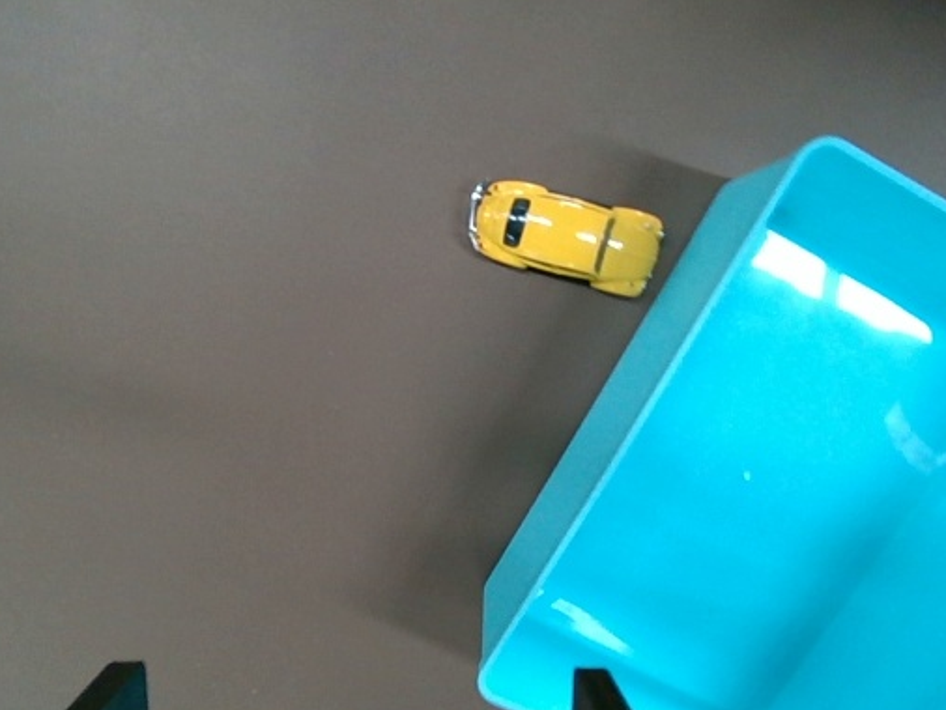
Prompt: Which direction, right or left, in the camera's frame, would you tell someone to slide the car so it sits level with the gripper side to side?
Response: Left

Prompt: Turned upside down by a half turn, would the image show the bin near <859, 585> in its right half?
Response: No

